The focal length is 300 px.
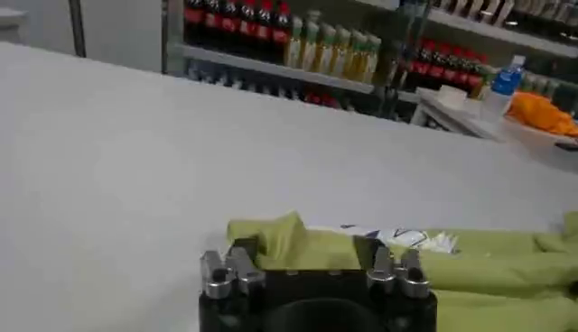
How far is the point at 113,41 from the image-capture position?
173.6 centimetres

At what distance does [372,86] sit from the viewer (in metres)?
1.39

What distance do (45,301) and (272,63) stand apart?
4.028 feet

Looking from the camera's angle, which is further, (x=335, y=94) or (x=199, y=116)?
(x=335, y=94)

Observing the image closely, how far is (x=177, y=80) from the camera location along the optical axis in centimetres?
61.3

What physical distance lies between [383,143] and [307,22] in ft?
3.19

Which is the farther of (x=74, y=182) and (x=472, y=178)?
(x=472, y=178)

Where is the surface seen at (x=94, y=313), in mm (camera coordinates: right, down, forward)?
(-121, 89, 183)

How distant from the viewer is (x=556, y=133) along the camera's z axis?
3.422 feet

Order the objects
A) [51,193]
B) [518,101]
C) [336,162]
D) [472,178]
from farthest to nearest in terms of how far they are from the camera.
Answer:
[518,101] → [472,178] → [336,162] → [51,193]

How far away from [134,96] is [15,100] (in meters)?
0.15

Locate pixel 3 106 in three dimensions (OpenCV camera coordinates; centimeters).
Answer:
(-36.3, -8.1, 37.6)

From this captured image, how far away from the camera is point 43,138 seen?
335 millimetres

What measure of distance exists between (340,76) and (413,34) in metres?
0.33

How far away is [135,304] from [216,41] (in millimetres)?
1274

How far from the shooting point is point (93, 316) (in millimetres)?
182

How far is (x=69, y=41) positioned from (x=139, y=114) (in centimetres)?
177.7

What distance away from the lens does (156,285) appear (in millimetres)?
209

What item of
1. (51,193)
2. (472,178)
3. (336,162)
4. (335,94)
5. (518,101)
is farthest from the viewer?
(335,94)

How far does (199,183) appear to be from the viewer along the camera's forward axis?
0.33 metres

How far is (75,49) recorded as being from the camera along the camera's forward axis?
173.5 centimetres

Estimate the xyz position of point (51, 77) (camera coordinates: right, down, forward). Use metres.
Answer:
(-0.396, -0.154, 0.492)

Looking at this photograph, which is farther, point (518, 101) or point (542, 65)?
point (542, 65)
